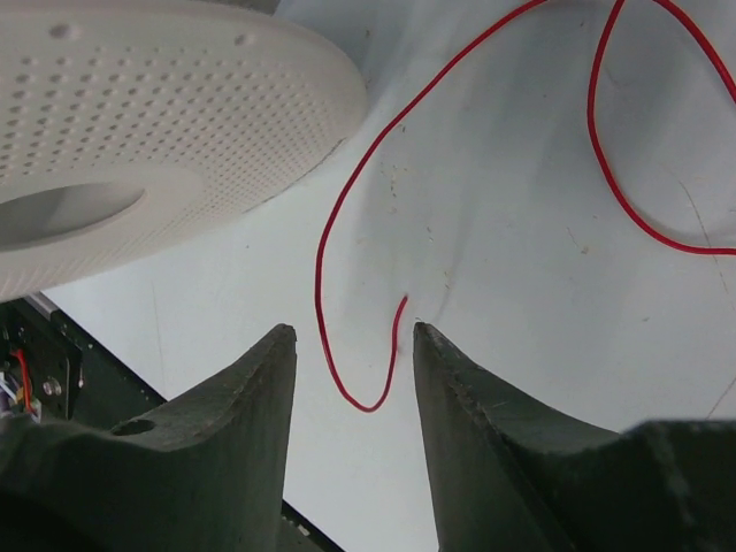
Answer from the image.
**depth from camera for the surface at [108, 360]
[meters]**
~0.337 meters

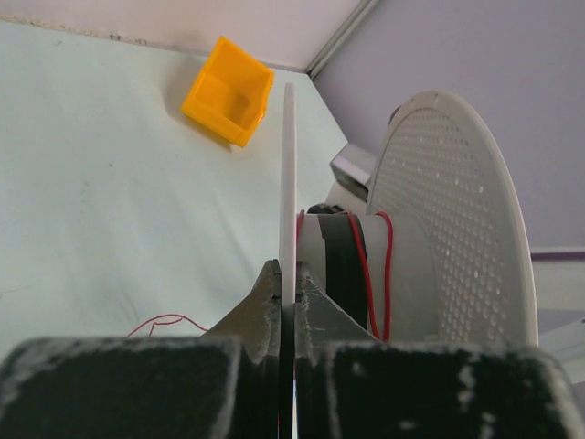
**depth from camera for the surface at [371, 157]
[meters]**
~0.301 meters

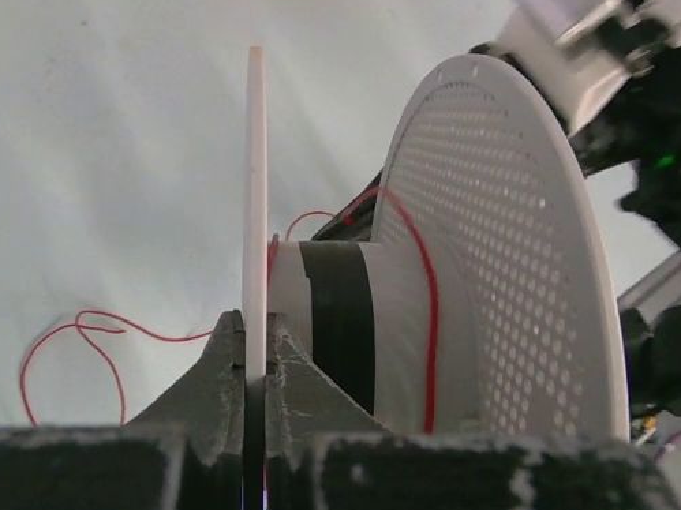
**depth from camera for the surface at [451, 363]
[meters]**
~0.160 meters

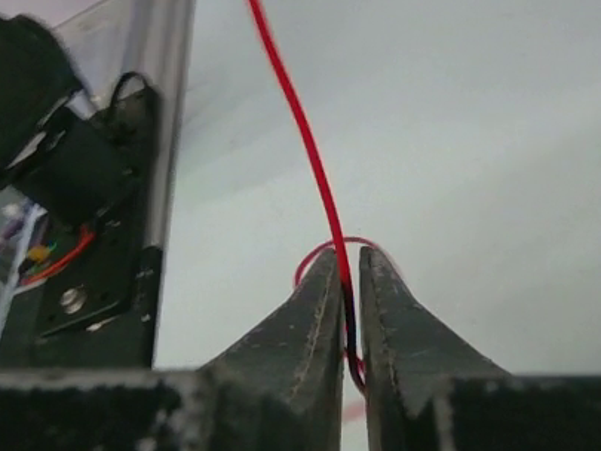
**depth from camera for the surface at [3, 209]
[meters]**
~0.520 meters

